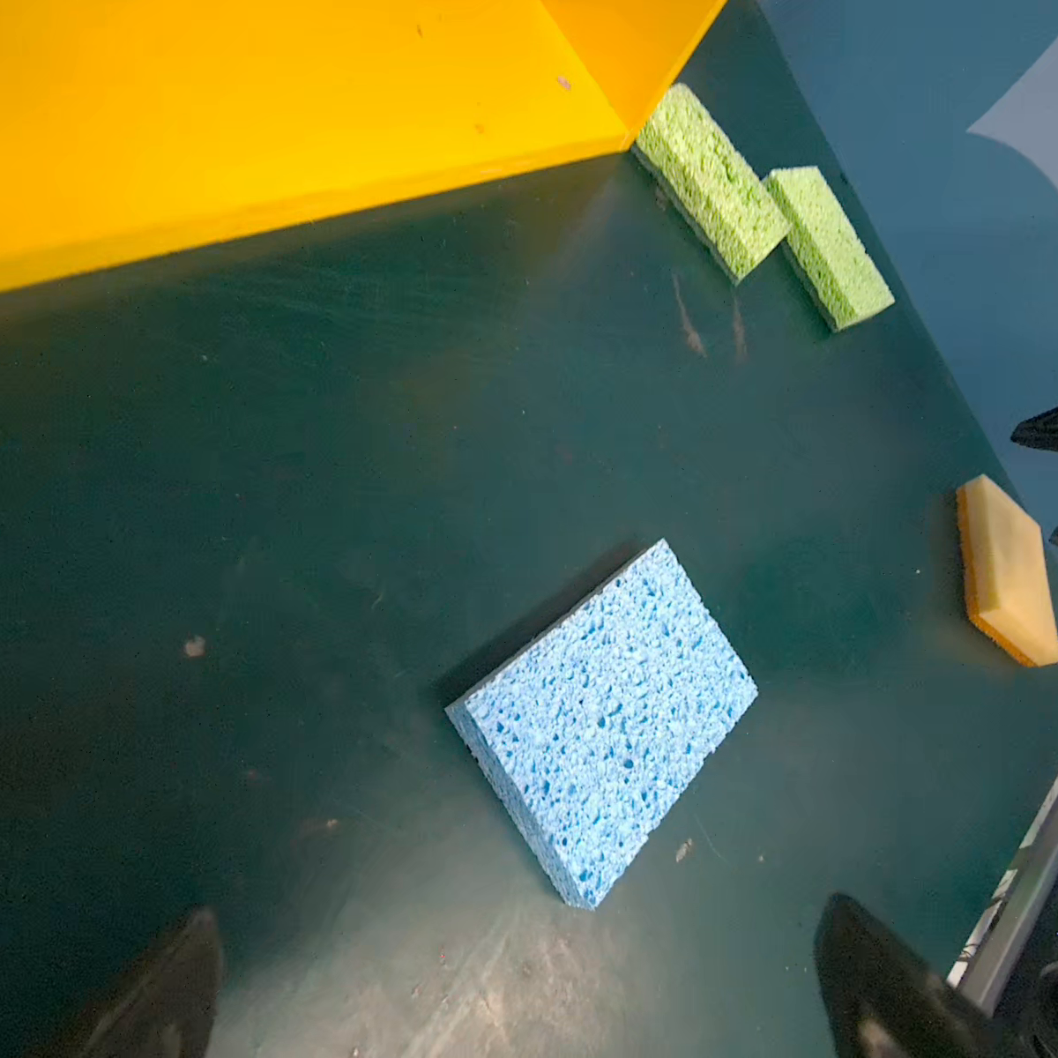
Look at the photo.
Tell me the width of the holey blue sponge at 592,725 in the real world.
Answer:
roughly 7.5 centimeters
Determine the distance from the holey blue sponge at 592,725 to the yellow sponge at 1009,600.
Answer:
roughly 34.9 centimeters
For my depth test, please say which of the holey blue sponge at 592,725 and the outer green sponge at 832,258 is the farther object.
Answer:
the outer green sponge
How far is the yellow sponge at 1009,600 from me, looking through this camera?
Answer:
roughly 39.0 centimeters
